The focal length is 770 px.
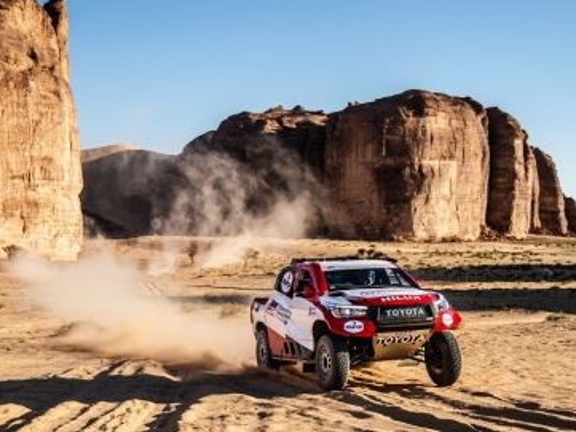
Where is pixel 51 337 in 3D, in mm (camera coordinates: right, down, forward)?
(-6082, 3125, 19426)

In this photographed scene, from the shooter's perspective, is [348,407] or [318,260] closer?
[348,407]

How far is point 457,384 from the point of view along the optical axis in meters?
11.8

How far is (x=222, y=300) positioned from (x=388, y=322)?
19595mm

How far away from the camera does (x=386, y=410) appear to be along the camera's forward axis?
9.79 m

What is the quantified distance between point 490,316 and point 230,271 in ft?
86.2

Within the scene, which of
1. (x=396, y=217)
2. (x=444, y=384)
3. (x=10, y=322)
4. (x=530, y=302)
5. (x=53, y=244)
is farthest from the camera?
(x=396, y=217)

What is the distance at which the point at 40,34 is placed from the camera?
52235 mm

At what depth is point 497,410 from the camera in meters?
9.73

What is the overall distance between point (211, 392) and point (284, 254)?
160 feet

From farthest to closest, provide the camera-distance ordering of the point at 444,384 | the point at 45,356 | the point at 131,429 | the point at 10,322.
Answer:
the point at 10,322
the point at 45,356
the point at 444,384
the point at 131,429

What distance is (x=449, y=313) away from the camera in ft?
38.0

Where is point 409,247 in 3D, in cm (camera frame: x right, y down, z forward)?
(1115, 297, 7164)

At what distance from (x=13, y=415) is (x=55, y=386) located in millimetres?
2377

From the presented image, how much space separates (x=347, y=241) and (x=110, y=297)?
4641 cm

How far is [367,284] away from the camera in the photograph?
12.6 m

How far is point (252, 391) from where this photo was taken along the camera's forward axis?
1163 centimetres

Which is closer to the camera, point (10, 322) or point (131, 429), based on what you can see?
point (131, 429)

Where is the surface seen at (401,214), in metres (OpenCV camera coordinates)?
(11.71, -0.13, 80.66)

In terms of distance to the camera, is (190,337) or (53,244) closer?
(190,337)

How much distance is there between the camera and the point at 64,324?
22.2 meters

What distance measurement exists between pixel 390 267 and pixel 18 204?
4000 cm

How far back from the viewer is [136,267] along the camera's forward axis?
55.2m
